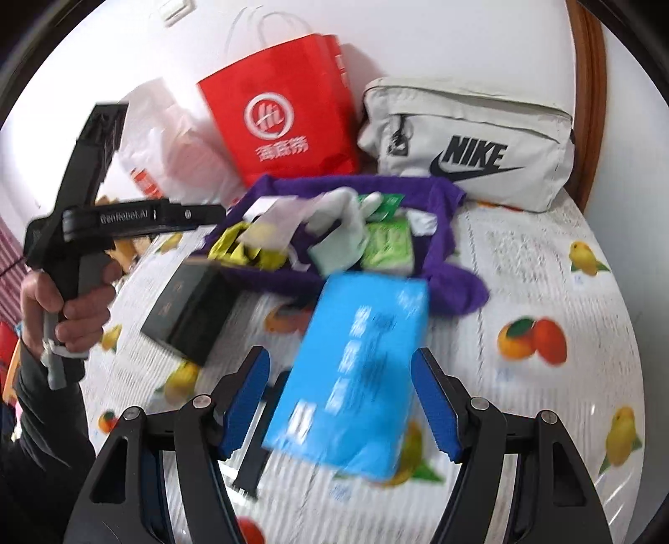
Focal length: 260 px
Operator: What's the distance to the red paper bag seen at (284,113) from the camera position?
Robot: Roughly 33.6 centimetres.
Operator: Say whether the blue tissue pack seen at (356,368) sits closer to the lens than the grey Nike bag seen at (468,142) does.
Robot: yes
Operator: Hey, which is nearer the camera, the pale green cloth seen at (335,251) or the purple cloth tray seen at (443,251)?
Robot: Going with the purple cloth tray.
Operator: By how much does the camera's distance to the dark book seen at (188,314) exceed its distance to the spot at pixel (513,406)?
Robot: Roughly 7.5 centimetres farther from the camera.
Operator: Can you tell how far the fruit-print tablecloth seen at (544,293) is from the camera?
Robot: That's 22.0 centimetres.
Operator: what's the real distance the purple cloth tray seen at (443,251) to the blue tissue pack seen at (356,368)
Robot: Estimated: 15.7 centimetres.
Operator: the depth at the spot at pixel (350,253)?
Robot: Maybe 28.2 centimetres.
